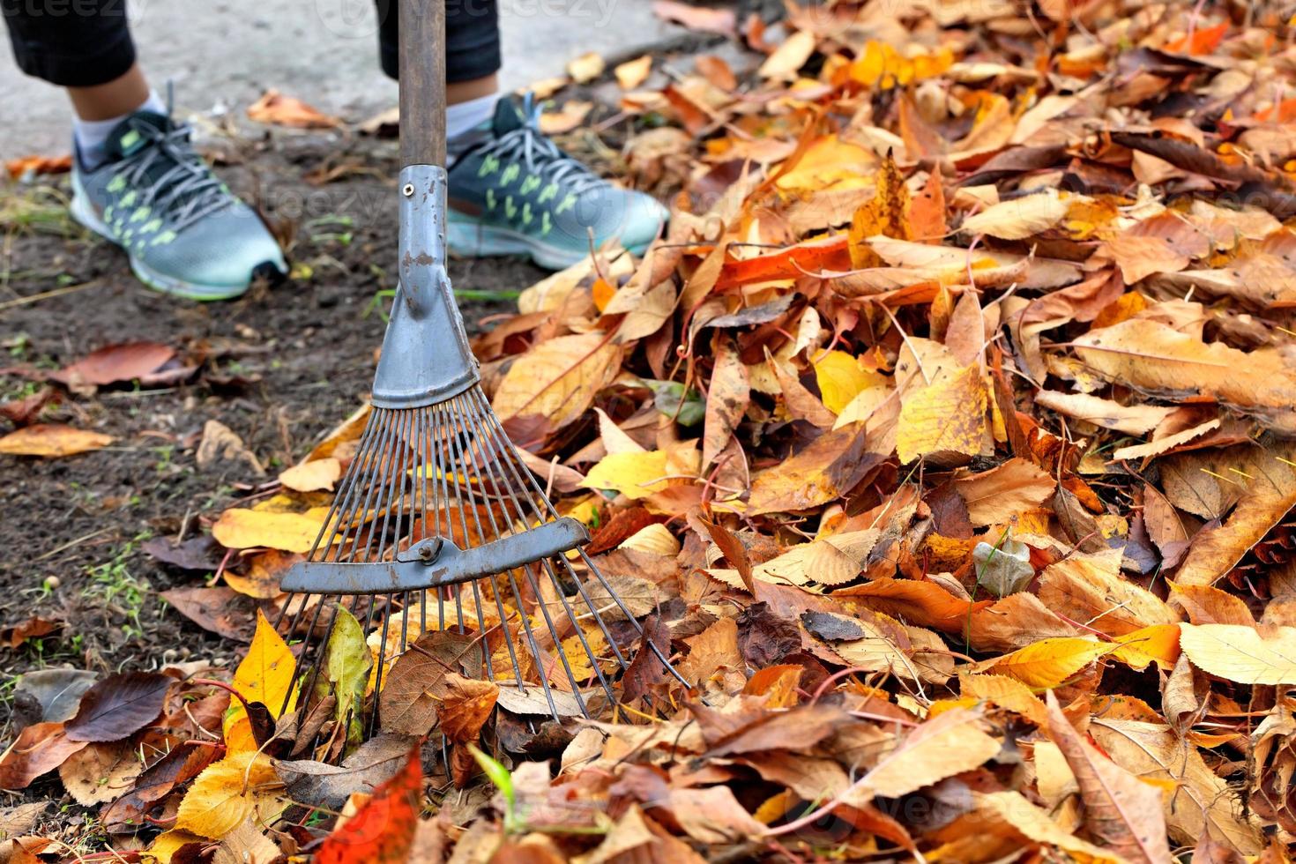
<question>Planning a pinch grasp: is the gray sneaker seen at (540, 198) narrower than the 8 centimetres finger gap?</question>
<answer>No.</answer>
<question>Checking: how far is the rake head from my camera right now? [centimetres]</question>
<answer>140 centimetres.</answer>
<question>the depth at the gray sneaker seen at (540, 198)? [centimetres]</question>
<answer>177 centimetres.</answer>
<question>How far is the sneaker sole seen at (510, 245) from me, looking through this camera? [centimetres]</question>
<answer>182 centimetres.</answer>
